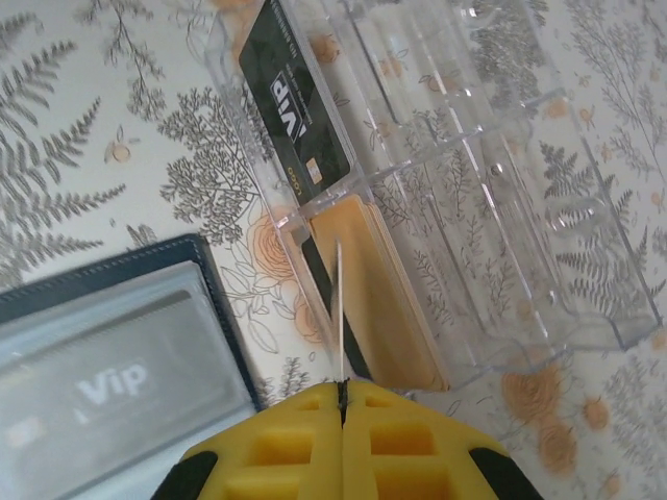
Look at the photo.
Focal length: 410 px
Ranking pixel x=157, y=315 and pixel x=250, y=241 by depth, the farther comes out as pixel x=250, y=241.
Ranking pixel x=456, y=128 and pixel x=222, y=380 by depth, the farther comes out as pixel x=456, y=128.
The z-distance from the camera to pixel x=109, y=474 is 16.3 cm.
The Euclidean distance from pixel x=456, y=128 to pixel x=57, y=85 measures 21.8 cm.
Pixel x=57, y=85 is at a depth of 18.6 cm.
